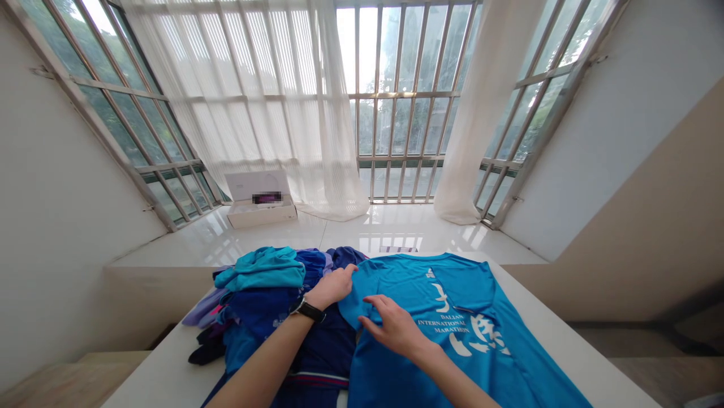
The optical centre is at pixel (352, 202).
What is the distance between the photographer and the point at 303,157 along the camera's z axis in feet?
3.51

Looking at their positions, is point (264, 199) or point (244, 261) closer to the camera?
point (244, 261)

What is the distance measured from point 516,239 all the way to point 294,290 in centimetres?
97.9

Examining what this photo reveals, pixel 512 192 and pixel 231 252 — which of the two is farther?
pixel 231 252

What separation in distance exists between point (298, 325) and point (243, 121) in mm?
1226

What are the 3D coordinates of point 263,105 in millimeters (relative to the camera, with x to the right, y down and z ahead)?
(-475, -689, 937)

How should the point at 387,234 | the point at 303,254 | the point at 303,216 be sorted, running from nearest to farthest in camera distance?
the point at 303,254 < the point at 303,216 < the point at 387,234

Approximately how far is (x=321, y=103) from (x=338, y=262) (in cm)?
98.6

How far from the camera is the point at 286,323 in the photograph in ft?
1.00

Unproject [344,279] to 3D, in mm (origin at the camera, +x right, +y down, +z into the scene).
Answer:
(-18, 228, 395)

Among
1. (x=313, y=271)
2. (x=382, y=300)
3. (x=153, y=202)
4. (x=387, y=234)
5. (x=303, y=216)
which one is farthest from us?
(x=387, y=234)

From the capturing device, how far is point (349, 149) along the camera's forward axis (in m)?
1.02

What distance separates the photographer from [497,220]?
0.91 m

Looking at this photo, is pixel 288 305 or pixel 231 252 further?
pixel 231 252

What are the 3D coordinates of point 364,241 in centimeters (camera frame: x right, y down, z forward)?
(11.0, 44.4, 155.3)

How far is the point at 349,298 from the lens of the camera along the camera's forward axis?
0.45 m

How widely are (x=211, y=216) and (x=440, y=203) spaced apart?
1612 millimetres

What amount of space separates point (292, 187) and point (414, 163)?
0.85 m

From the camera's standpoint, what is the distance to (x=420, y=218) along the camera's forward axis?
1350 millimetres

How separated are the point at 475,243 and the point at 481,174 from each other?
1.872 ft

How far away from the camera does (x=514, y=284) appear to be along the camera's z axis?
0.52m

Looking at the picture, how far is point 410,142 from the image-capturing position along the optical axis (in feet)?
3.50

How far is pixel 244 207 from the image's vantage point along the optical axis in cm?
109.0
